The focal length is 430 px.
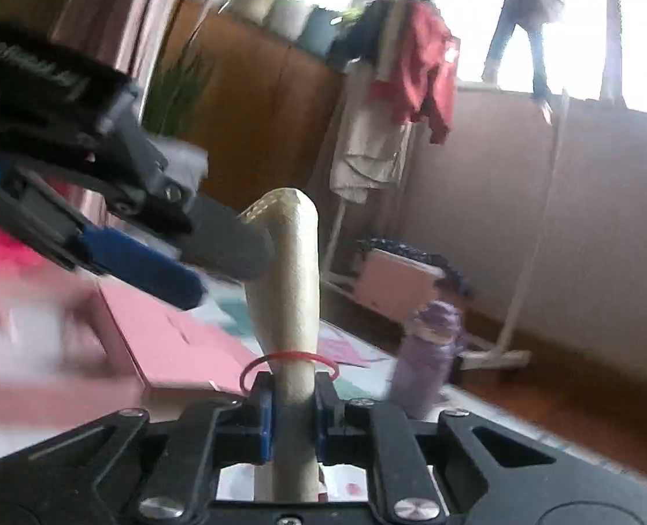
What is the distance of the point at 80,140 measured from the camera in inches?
4.33

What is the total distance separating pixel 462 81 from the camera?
1699 mm

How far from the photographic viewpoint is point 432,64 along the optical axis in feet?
4.417

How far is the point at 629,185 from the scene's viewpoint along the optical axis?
4.040ft

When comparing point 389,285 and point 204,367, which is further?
point 389,285

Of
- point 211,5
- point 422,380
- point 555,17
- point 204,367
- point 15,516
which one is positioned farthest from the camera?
point 211,5

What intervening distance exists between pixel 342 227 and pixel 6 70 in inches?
61.54

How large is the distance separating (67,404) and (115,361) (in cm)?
12.2

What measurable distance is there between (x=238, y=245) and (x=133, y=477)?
0.310 ft

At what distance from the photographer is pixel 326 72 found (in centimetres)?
184.2

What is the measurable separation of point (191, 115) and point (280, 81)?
1.652ft

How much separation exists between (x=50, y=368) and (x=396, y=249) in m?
0.984

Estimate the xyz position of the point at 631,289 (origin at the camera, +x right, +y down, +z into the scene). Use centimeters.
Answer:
(104.6, 7.6, 118.1)

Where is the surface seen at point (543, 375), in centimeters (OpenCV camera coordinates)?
(67.7, 33.4, 116.2)

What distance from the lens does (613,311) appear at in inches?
47.78

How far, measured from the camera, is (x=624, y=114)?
4.137 feet

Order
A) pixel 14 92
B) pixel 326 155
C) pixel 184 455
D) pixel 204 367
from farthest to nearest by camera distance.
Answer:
pixel 326 155 → pixel 204 367 → pixel 14 92 → pixel 184 455

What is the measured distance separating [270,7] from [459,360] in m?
1.560

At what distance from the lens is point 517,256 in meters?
1.456

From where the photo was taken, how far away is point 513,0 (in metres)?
1.046

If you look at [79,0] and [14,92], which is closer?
[14,92]

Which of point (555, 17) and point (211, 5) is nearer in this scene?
point (555, 17)

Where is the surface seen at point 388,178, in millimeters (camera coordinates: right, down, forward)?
(257, -327, 1651)
